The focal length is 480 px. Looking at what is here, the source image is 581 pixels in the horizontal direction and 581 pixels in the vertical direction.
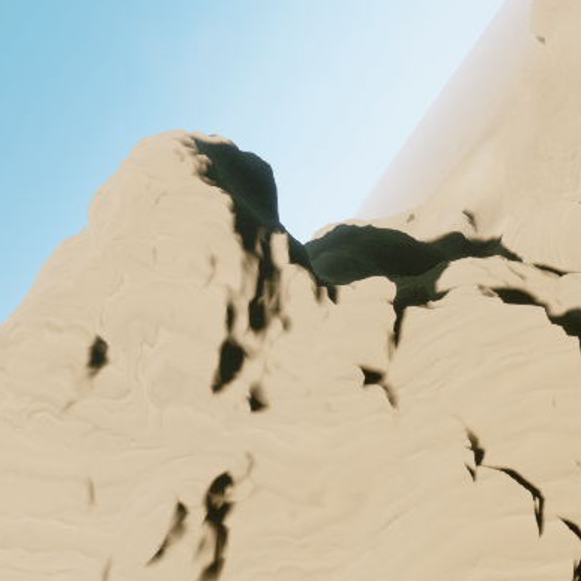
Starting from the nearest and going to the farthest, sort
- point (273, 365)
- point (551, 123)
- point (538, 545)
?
point (538, 545), point (273, 365), point (551, 123)

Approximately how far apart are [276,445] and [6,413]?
18.4 m

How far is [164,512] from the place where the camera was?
2477 centimetres

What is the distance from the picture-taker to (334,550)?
2383cm

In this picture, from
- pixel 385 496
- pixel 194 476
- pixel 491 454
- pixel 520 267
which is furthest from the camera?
pixel 520 267

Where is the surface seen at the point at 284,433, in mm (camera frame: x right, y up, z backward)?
(-286, -6979, -25691)

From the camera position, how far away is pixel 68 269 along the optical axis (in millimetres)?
36794

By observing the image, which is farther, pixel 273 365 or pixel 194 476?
pixel 273 365

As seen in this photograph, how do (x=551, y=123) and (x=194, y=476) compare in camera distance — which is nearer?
(x=194, y=476)

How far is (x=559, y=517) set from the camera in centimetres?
1856

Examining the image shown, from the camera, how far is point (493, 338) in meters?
23.5

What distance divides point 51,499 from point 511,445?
80.4ft

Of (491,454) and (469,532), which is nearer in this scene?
(469,532)

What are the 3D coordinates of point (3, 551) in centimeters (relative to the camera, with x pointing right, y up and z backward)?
(-1504, -1338, -2800)

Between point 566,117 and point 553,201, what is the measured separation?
23.7 metres

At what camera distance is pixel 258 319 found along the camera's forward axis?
1121 inches

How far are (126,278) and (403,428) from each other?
17.6 m

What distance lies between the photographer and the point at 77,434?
3068cm

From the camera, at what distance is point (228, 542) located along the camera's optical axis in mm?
26475

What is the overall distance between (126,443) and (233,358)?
819 centimetres

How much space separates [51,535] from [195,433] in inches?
375

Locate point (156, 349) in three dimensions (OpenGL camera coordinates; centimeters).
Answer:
(-735, -299, -2744)

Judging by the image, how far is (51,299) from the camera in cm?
3370
